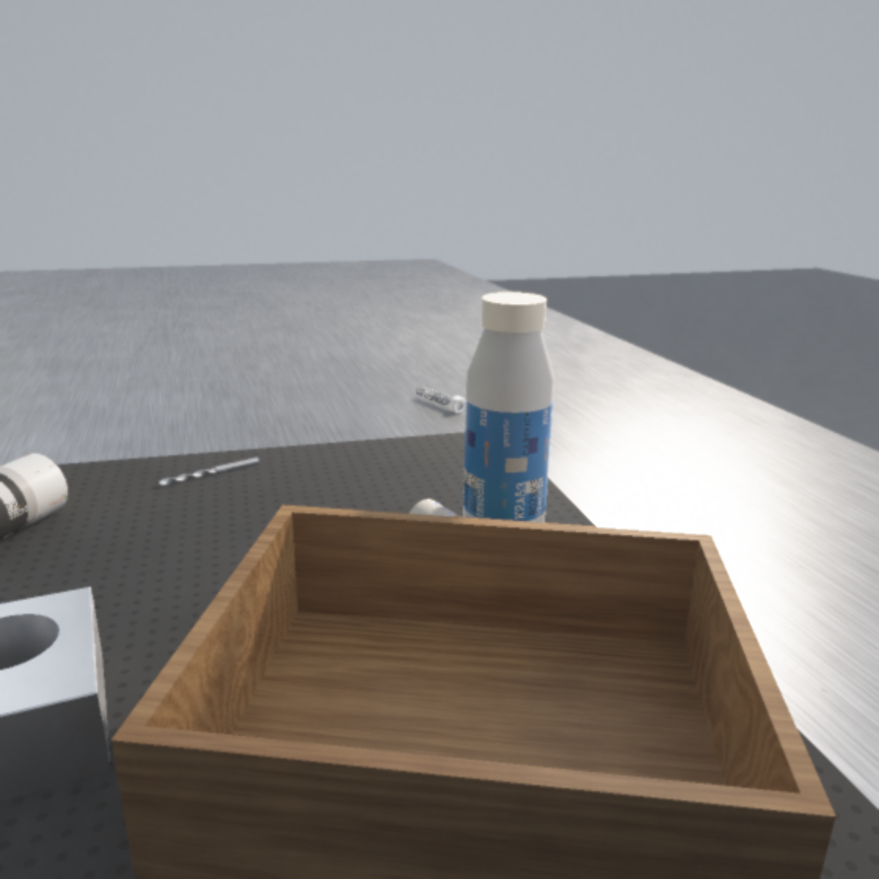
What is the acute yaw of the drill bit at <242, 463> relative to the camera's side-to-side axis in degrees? 37
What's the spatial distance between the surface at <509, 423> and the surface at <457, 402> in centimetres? 21.9
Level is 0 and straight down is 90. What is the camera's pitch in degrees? 21
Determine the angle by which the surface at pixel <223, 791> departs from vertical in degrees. 0
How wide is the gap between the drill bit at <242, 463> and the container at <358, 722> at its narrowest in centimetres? 16.1
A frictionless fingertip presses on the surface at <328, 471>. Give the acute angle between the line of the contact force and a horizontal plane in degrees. 90
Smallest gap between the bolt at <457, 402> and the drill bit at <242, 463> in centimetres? 16.0
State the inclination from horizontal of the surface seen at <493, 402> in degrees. 90
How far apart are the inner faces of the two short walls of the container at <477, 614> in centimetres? 15.7
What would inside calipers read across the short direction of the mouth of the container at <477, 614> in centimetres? 12.3
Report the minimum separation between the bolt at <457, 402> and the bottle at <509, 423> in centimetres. 16.8
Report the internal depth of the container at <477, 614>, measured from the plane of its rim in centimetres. 4.6
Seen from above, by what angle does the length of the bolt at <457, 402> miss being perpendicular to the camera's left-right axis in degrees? 40
